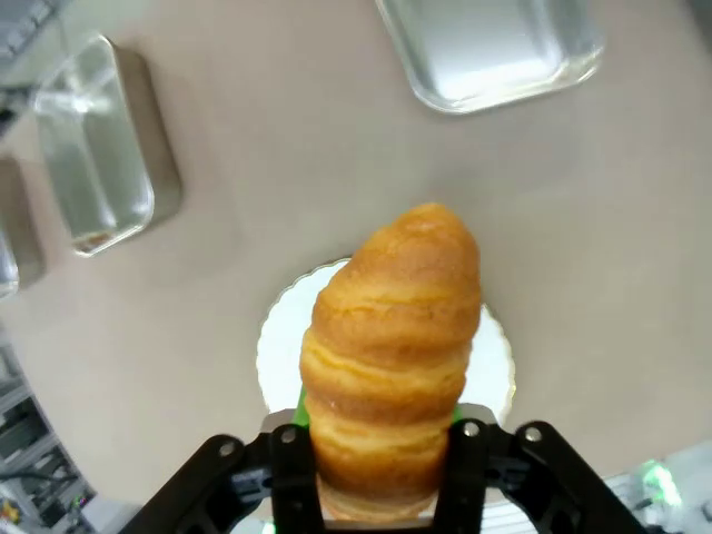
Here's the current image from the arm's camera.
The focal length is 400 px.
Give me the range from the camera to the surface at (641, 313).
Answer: 0.277 metres
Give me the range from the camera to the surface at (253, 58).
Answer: 0.287 metres
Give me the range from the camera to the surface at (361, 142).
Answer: 0.291 metres
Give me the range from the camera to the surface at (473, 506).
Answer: 0.076 metres
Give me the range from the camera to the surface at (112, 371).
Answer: 0.423 metres
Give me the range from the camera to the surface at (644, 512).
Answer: 0.426 metres
